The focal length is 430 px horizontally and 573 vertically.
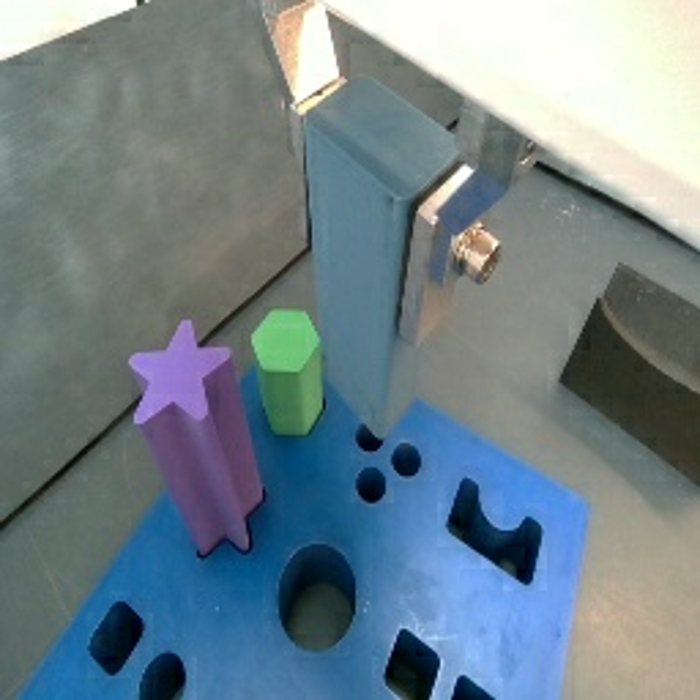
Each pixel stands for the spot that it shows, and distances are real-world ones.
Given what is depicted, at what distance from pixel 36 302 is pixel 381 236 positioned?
30.2 centimetres

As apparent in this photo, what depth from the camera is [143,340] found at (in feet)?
1.156

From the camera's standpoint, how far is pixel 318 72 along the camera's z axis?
12.7 centimetres

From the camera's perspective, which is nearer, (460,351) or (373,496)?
(373,496)

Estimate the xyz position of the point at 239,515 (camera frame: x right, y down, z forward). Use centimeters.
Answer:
(-5.3, 6.3, 22.2)

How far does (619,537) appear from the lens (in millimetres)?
300

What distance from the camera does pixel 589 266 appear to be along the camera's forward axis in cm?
44.2

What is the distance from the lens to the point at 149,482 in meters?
0.318

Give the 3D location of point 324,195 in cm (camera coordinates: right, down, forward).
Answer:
(-0.5, -3.7, 13.3)

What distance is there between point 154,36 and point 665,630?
0.505 metres

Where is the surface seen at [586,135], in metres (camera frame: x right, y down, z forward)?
(0.040, -0.027, 0.069)

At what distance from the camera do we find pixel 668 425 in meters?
0.316

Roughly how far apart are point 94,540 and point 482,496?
0.263m

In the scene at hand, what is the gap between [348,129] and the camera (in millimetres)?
118

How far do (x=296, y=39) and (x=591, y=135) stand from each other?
85mm

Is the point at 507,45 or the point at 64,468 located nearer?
the point at 507,45

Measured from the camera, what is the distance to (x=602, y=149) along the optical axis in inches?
2.68

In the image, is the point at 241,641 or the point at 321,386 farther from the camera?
the point at 321,386

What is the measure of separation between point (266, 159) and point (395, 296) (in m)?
0.324

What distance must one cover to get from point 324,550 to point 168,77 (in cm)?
32.4

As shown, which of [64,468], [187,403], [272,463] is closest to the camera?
[187,403]

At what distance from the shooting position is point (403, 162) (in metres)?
0.112

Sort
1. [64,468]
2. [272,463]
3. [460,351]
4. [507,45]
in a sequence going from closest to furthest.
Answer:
[507,45] → [272,463] → [64,468] → [460,351]
